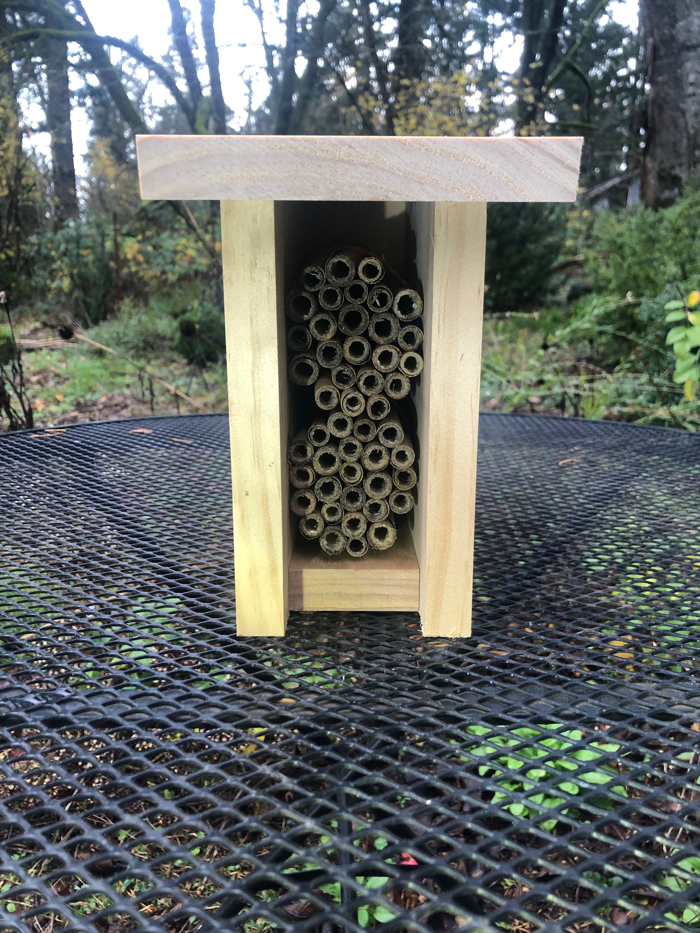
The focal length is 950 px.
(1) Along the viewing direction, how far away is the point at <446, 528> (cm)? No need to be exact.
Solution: Around 34 centimeters.
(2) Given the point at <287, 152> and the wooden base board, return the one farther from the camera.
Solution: The wooden base board.
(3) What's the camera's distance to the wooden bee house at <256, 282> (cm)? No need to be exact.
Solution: Around 33 centimeters.
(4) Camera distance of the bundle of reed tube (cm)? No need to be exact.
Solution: Around 36 centimeters.
